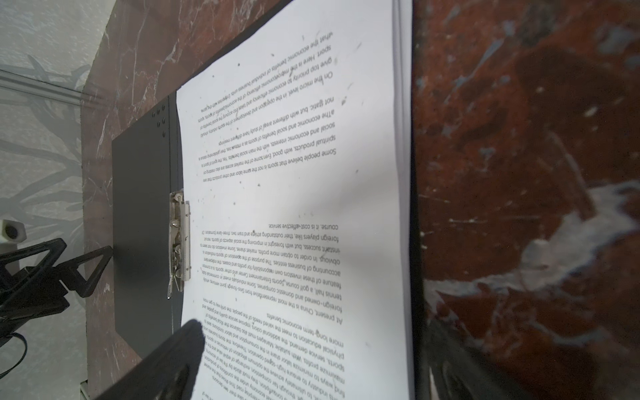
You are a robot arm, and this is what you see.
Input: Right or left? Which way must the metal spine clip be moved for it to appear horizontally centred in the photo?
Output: right
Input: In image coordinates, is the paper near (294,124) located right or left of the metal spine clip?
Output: right
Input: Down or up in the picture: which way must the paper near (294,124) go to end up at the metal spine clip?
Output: down
